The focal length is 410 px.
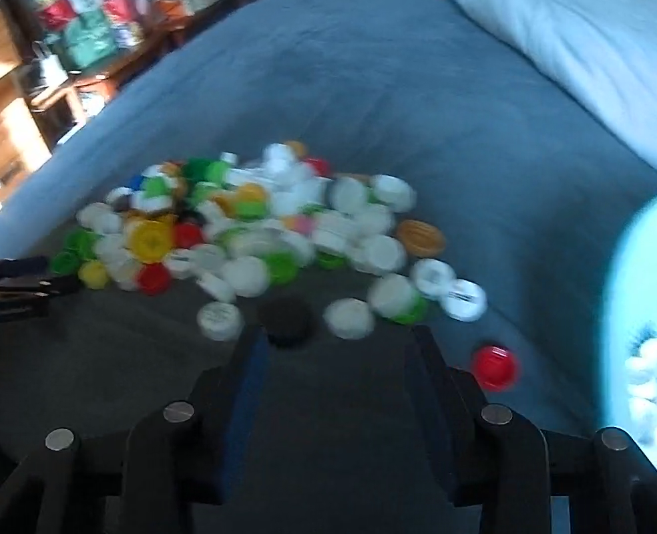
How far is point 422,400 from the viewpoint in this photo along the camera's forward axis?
3.68 inches

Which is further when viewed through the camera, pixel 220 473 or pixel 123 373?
pixel 123 373

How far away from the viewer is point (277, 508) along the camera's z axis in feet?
0.736

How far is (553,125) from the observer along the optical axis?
48.3 cm

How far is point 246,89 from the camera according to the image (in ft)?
2.005

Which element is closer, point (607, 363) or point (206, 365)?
point (607, 363)

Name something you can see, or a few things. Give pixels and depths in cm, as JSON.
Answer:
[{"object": "black cap", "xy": [286, 321], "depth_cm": 30.3}, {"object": "white cap", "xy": [350, 318], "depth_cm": 29.4}, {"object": "red cap", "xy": [497, 366], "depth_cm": 27.2}]

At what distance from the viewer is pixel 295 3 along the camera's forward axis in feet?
3.169

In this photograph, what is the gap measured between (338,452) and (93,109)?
1.425 m

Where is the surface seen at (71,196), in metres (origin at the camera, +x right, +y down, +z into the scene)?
(-0.346, -0.087, 0.468)

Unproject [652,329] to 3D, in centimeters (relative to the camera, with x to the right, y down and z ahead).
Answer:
(25.2, 5.6, 24.6)

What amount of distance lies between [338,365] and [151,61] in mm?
1501

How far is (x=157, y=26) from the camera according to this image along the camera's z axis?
1341mm

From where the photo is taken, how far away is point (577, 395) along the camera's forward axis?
9.75 inches

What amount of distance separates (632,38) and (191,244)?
76.7 centimetres

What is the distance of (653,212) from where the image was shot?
0.211 meters

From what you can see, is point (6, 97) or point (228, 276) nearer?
point (228, 276)

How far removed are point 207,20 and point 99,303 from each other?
65.78 inches
